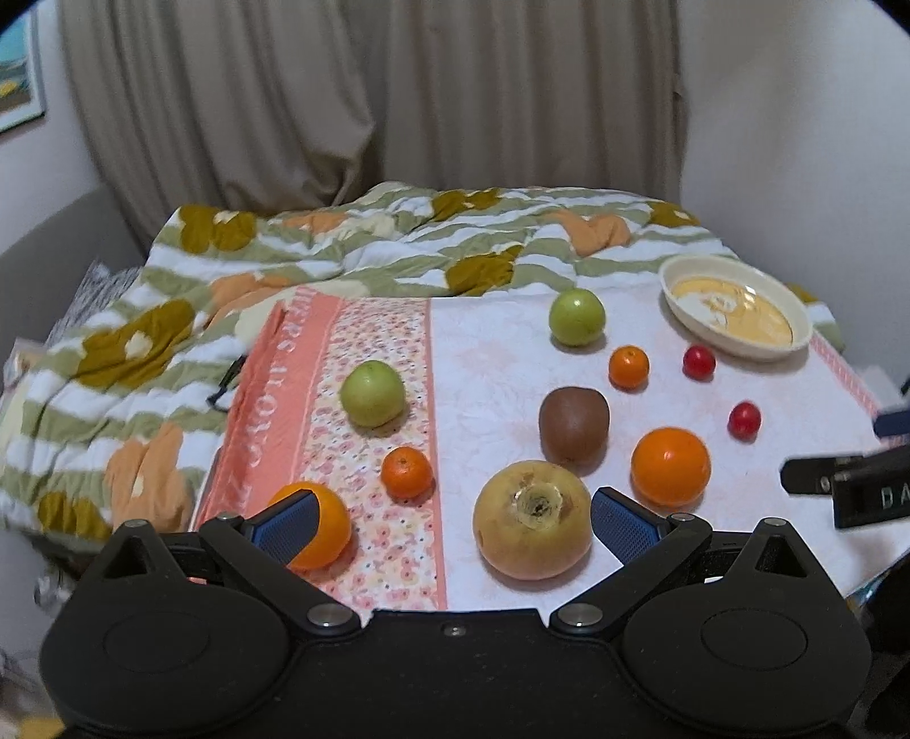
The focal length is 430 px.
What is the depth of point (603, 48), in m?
1.037
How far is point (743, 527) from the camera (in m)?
0.243
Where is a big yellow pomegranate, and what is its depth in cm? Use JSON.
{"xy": [533, 519], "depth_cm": 21.7}
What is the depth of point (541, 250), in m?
0.866
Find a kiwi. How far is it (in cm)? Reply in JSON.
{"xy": [573, 422], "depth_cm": 28.7}
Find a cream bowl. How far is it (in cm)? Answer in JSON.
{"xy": [797, 319], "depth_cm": 38.1}
